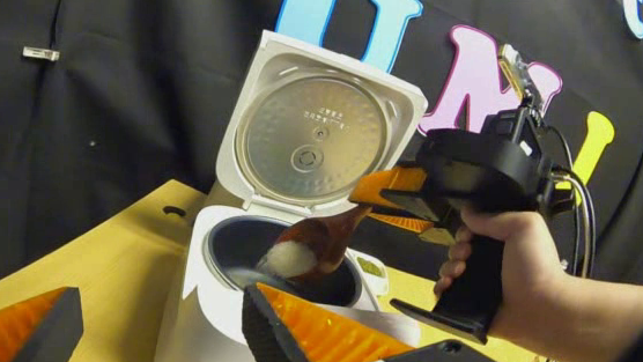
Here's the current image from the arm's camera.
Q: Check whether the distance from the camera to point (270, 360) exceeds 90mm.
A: Yes.
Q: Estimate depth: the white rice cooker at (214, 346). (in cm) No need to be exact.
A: ~26cm.
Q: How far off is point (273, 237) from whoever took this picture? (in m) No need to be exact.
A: ~0.53m.
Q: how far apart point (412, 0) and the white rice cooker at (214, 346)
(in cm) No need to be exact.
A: ~85cm.
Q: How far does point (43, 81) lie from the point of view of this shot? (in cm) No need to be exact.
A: ~66cm.
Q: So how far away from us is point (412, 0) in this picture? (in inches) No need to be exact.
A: ~30in.
